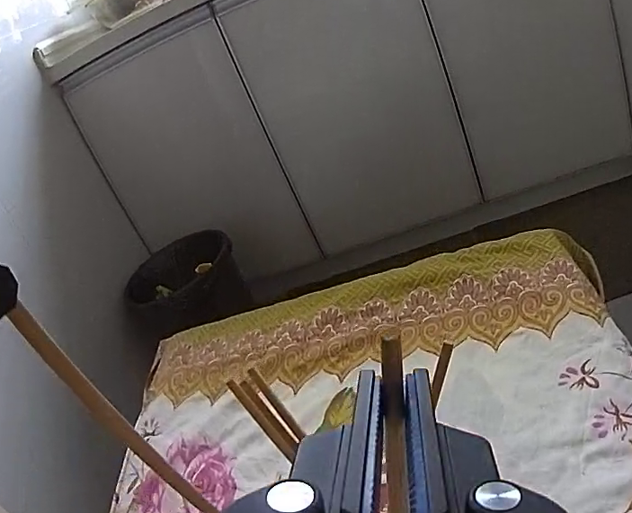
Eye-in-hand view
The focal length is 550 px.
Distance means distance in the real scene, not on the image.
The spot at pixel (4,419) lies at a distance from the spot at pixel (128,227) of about 630 mm.
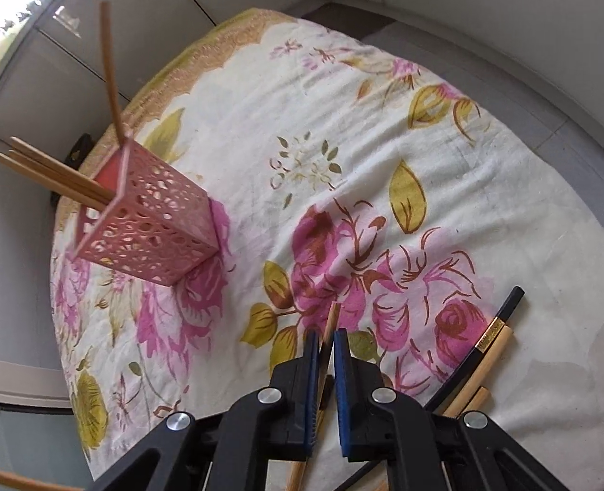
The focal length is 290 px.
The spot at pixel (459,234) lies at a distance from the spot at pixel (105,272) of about 378 mm.
